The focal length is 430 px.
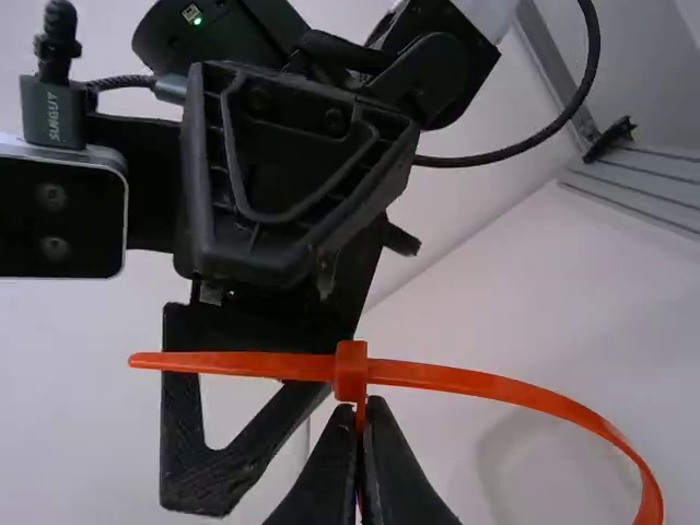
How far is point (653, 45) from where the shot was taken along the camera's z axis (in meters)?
0.703

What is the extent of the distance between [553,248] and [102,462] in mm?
877

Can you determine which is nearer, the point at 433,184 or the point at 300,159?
the point at 300,159

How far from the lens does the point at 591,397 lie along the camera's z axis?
0.488 metres

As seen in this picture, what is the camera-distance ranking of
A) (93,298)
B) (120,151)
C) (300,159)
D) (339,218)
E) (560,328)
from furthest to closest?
1. (93,298)
2. (560,328)
3. (120,151)
4. (300,159)
5. (339,218)

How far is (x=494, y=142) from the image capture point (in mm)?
891

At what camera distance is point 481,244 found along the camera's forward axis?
92.1 centimetres

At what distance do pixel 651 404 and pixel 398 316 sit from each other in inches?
20.64

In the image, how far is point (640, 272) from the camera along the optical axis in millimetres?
581

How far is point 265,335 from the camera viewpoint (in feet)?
0.491

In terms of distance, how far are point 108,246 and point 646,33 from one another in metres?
0.874

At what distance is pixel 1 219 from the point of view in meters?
0.132

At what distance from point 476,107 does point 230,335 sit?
0.844 metres

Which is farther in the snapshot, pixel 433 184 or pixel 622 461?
pixel 433 184

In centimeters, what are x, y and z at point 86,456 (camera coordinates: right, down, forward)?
(-47.4, 33.1, 73.5)

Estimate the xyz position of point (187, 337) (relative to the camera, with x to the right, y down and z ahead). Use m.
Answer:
(-0.056, 0.023, 0.139)

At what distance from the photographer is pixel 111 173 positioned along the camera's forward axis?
138 millimetres
